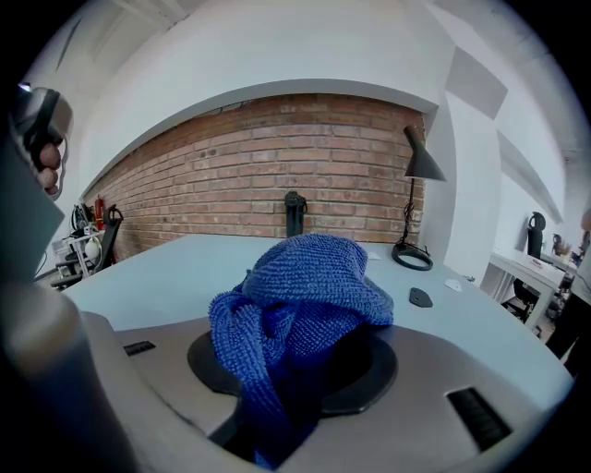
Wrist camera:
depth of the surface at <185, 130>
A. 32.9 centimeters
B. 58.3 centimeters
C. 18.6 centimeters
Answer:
B
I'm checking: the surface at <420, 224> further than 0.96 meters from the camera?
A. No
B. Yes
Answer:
A
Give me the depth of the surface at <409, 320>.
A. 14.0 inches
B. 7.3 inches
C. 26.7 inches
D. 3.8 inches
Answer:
B
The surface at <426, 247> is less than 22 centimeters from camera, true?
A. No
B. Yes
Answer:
A
